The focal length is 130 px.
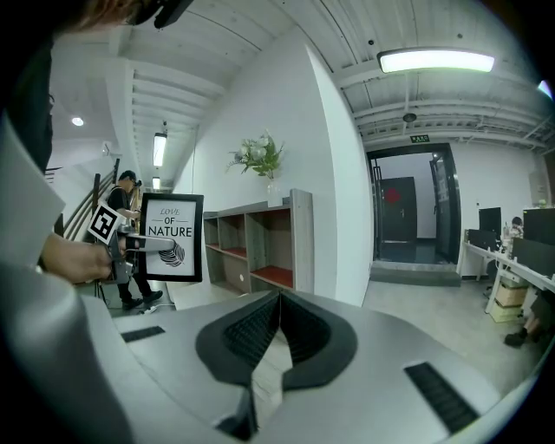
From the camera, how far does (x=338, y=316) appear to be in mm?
63

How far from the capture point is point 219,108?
3.653ft

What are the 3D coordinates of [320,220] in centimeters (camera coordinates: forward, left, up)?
(49.3, -15.6, 1.4)

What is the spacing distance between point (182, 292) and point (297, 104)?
1449 mm

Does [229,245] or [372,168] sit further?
[372,168]

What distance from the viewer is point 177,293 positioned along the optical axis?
0.795m

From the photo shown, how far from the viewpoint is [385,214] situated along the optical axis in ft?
8.319

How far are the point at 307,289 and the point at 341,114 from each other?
1096 mm

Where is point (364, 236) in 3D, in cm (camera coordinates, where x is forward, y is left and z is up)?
(110.6, -79.6, -11.2)

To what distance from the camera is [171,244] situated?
0.807ft

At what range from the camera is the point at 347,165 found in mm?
637

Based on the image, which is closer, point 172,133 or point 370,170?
point 172,133

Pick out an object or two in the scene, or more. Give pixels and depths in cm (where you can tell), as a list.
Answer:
- dark doorway (407, 217)
- shelf (260, 243): 63.2 cm

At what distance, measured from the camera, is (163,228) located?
24.6 centimetres

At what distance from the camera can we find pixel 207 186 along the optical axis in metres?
1.253

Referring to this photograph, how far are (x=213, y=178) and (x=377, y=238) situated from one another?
3.400m

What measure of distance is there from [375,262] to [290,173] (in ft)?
10.132

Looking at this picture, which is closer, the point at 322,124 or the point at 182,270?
the point at 182,270
